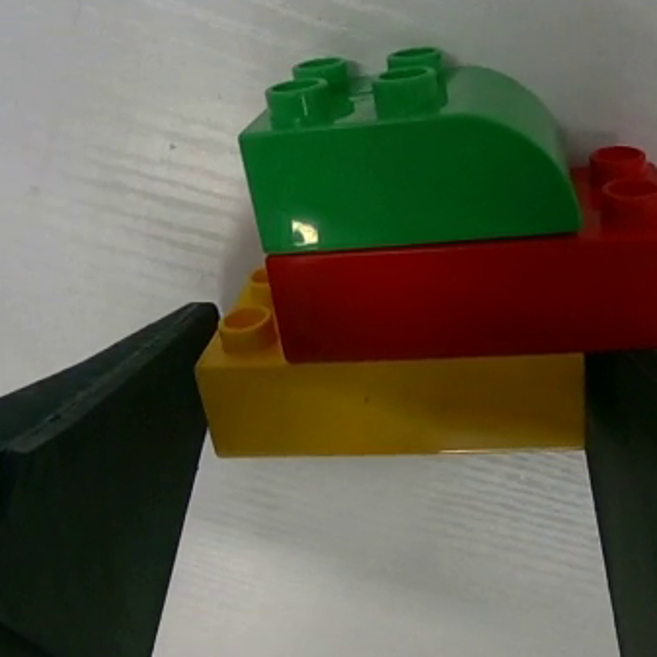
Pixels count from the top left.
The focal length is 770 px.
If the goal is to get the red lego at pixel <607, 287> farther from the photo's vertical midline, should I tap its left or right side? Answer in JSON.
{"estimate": "left"}

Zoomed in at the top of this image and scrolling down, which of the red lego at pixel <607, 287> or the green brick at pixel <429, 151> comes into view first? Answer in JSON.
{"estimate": "the green brick"}

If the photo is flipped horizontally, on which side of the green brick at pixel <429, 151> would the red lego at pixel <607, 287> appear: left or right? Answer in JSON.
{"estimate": "left"}

